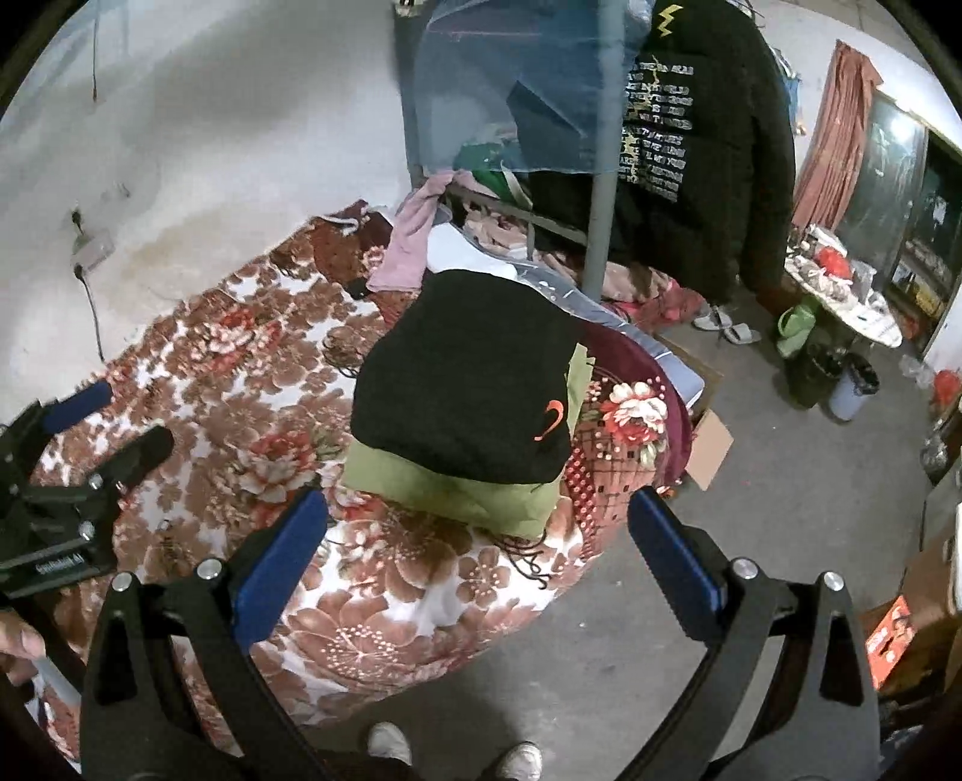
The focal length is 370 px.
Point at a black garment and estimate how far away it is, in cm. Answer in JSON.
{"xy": [456, 388], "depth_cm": 45.5}
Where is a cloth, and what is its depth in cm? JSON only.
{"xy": [519, 510], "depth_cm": 43.8}
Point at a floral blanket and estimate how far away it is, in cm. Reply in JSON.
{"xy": [248, 370], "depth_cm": 83.6}
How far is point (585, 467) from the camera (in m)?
0.552
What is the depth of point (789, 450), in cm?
117.9
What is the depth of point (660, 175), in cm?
56.3
